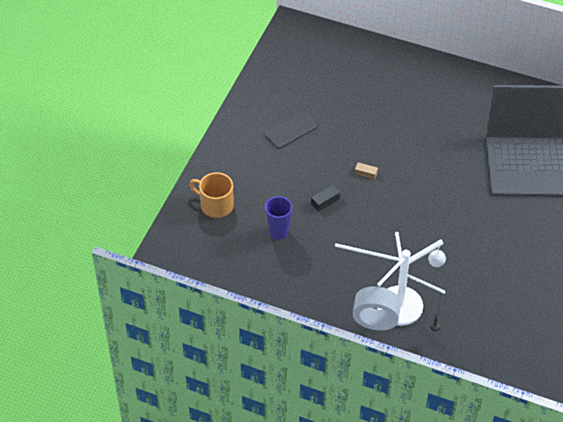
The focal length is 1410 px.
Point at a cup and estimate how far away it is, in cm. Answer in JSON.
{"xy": [278, 216], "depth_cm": 359.7}
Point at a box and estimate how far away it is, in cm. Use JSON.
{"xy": [325, 198], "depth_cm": 373.2}
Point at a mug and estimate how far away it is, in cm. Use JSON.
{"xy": [215, 194], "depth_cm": 377.3}
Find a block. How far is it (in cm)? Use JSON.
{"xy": [366, 170], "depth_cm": 380.2}
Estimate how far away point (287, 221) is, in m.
3.626
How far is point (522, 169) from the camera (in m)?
3.817
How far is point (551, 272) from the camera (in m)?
3.622
